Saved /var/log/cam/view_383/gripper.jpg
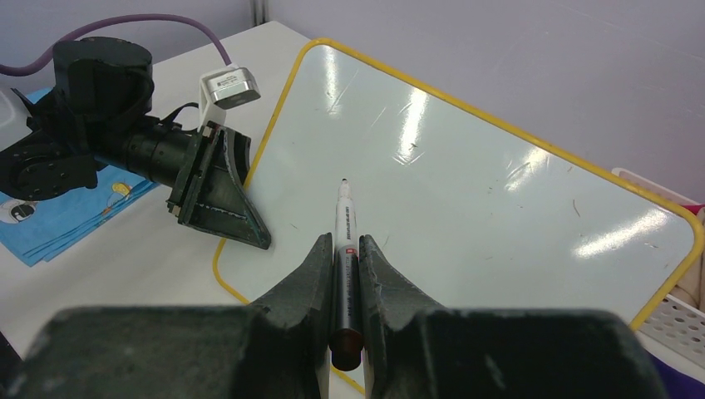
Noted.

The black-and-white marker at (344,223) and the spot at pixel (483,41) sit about 57.8 cm from each other.
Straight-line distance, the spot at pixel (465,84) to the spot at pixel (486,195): 44.8 cm.
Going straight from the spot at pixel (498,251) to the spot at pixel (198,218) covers 27.2 cm.
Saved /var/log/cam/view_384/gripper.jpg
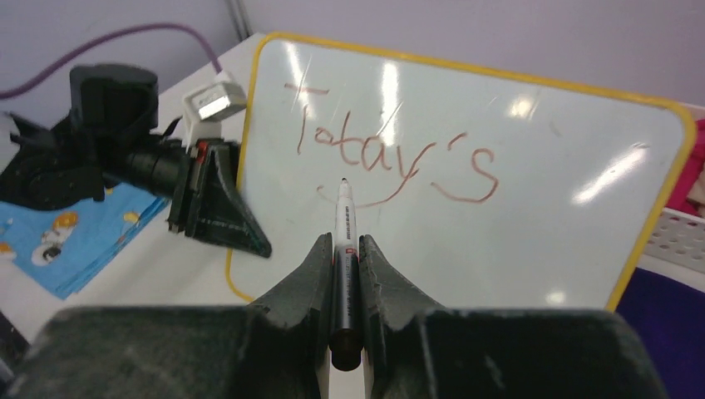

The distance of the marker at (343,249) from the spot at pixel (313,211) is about 22.0 cm.
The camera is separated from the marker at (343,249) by 13.2 cm.
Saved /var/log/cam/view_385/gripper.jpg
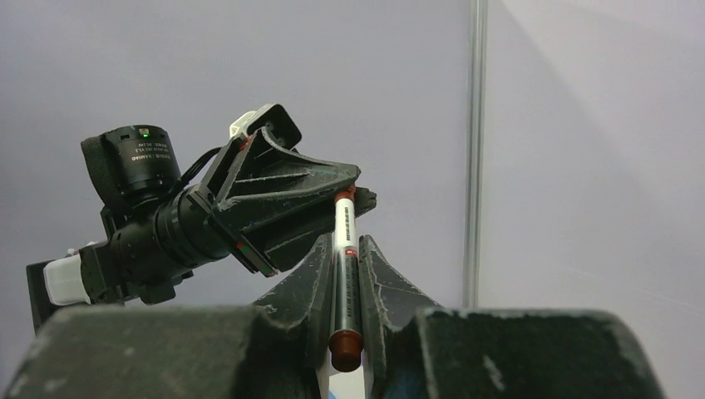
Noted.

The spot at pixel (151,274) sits 27.4 cm from the camera.
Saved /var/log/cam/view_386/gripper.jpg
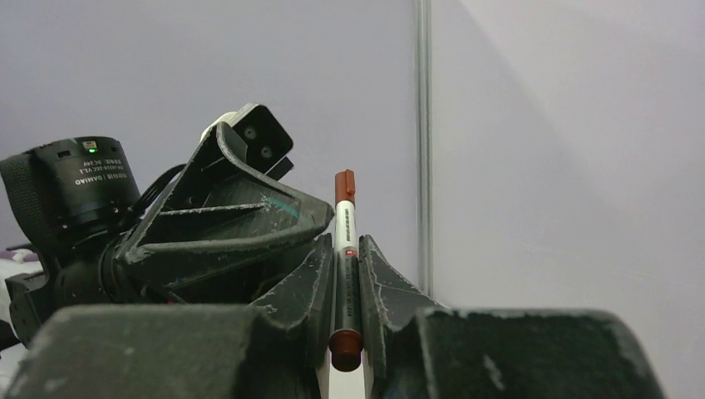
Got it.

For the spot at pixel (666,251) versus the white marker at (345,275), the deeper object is the spot at pixel (666,251).
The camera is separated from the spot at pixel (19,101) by 52.1 cm.
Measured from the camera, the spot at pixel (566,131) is 66.7 cm away.
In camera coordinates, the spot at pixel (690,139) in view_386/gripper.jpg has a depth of 52.7 cm.
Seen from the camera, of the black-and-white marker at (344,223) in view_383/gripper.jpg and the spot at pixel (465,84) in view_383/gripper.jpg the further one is the spot at pixel (465,84) in view_383/gripper.jpg.
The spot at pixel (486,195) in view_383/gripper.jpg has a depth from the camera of 29.0 cm.
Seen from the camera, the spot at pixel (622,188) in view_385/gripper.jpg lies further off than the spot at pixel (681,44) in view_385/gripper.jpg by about 9.3 cm.
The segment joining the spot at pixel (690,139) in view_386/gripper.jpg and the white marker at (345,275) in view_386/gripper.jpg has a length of 65.7 cm.
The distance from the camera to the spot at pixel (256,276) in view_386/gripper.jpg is 19.2 cm.
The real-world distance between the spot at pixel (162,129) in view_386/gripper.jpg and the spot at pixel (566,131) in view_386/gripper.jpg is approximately 73.3 cm.
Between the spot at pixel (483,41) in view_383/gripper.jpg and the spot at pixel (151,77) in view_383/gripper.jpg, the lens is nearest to the spot at pixel (151,77) in view_383/gripper.jpg.
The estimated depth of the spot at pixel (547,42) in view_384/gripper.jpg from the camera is 55.1 cm.
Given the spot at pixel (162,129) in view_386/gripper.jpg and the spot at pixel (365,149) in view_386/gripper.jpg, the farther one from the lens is the spot at pixel (365,149) in view_386/gripper.jpg.
